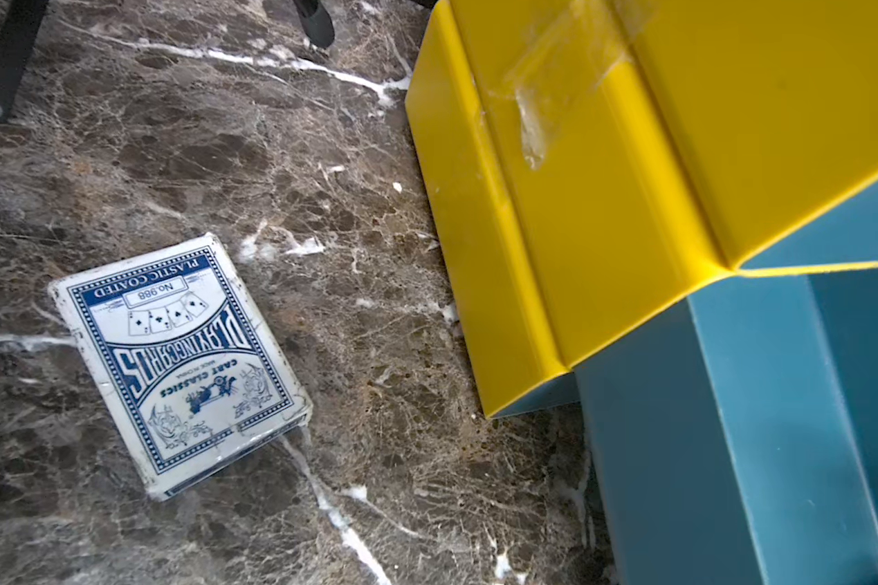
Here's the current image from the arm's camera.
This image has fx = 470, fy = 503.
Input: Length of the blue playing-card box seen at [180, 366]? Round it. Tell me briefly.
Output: I'd guess 9 centimeters.
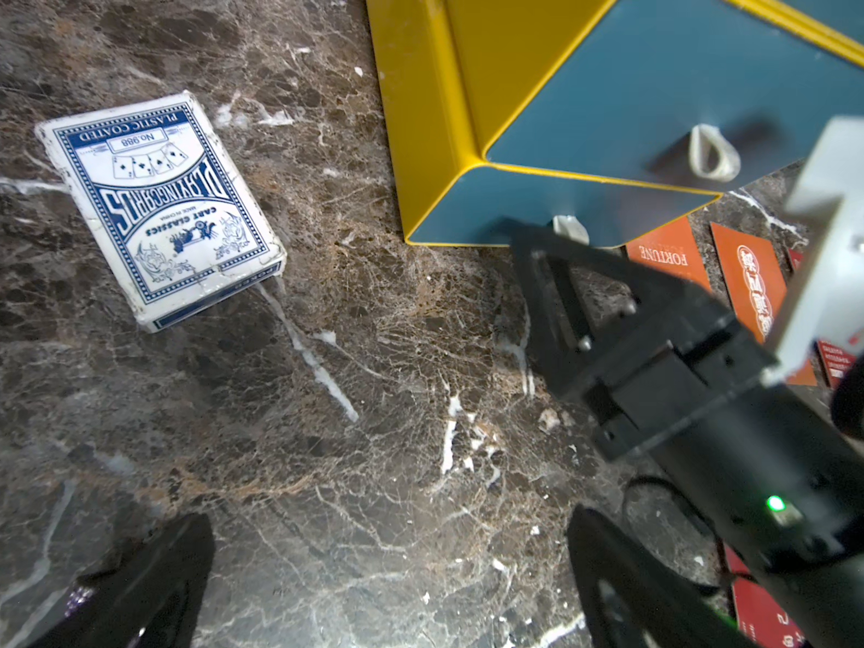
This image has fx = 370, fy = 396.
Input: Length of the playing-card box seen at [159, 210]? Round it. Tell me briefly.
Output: I'd guess 9 centimeters.
